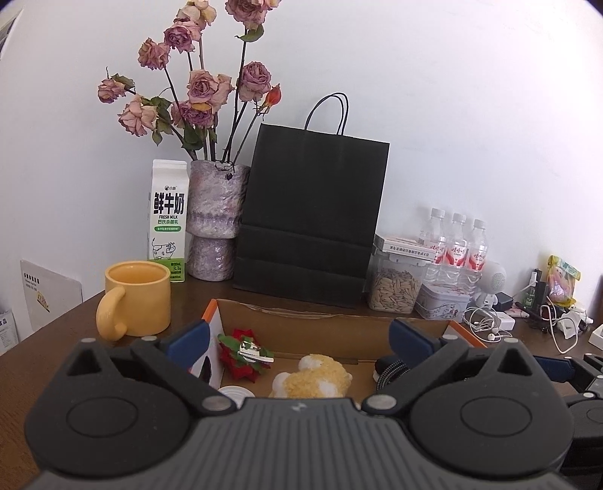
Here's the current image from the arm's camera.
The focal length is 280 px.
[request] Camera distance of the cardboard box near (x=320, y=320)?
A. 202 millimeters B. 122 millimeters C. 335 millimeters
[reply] C. 335 millimeters
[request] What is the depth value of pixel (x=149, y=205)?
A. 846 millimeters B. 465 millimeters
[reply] B. 465 millimeters
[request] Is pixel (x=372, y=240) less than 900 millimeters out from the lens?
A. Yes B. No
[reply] A. Yes
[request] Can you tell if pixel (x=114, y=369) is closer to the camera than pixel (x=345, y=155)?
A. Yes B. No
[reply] A. Yes
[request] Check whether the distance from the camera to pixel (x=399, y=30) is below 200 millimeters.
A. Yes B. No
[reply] B. No
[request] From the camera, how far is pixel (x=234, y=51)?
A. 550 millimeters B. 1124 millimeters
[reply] A. 550 millimeters
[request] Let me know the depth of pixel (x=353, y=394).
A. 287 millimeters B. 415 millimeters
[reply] A. 287 millimeters
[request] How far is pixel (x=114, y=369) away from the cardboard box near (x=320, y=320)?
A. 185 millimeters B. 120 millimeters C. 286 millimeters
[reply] C. 286 millimeters
